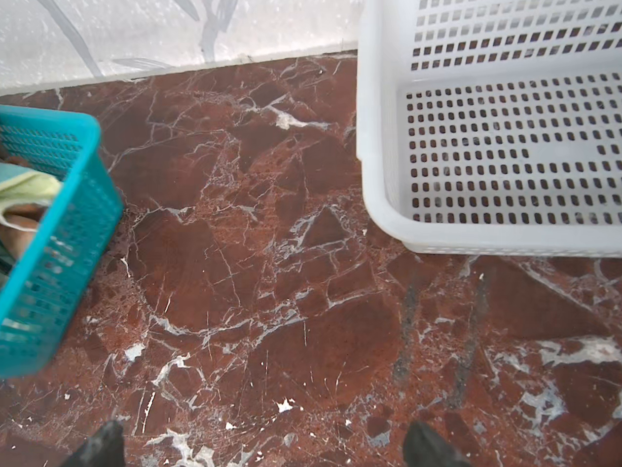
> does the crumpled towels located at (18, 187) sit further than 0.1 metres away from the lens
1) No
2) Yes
2) Yes
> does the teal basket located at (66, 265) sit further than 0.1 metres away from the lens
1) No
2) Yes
2) Yes
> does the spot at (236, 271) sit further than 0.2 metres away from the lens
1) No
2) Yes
2) Yes
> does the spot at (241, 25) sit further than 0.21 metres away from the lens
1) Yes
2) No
1) Yes
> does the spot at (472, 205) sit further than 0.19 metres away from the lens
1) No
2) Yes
2) Yes
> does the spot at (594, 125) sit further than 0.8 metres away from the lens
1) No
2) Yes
1) No
